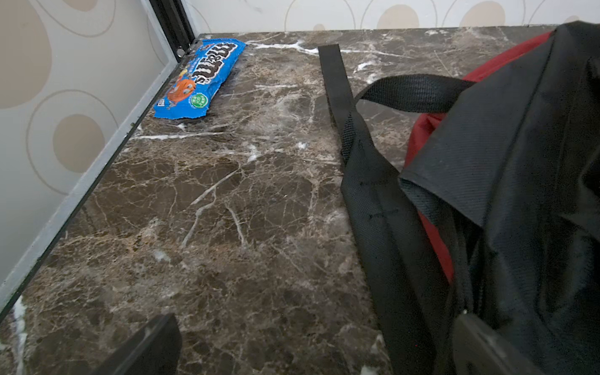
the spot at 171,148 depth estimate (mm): 271
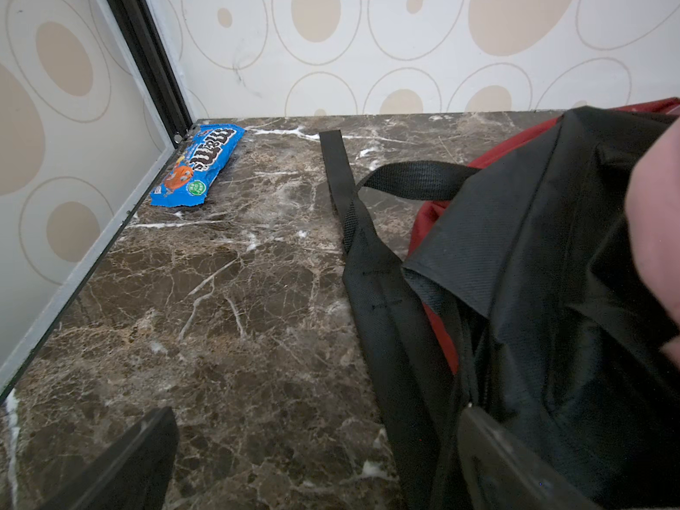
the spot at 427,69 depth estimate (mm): 384
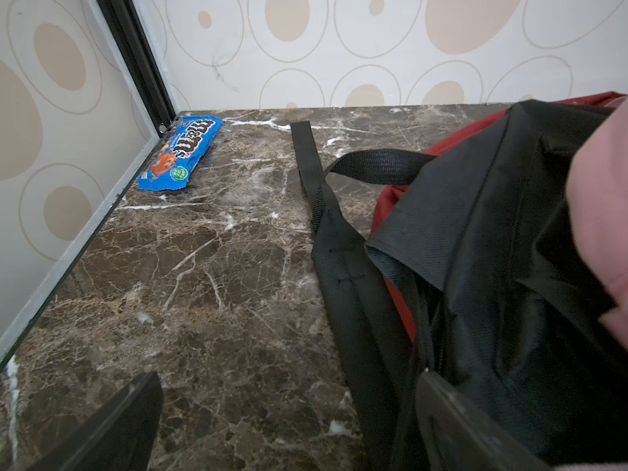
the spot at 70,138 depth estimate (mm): 269
